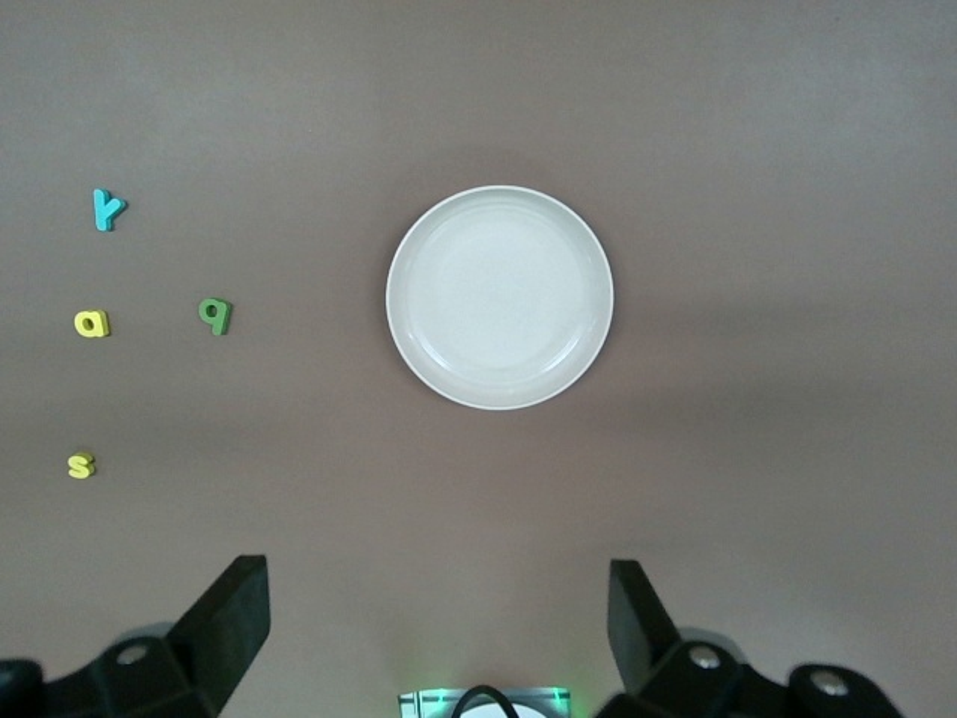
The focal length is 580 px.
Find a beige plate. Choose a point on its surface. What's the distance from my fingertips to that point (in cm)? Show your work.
Where the fingertips would meet: pixel (444, 572), depth: about 16.4 cm
Beige plate: pixel (500, 296), depth: about 52.4 cm
Ahead = object depth - fingertip depth = 52.4 - 16.4 = 36.0 cm
Right of the fingertips: about 2.7 cm
Down from the fingertips: about -11.8 cm
Distance = sqrt(ahead^2 + right^2 + down^2) = sqrt(36.0^2 + 2.7^2 + (-11.8)^2) = 38.0 cm
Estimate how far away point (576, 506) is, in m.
0.591
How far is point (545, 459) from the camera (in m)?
0.576
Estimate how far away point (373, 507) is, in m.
0.591
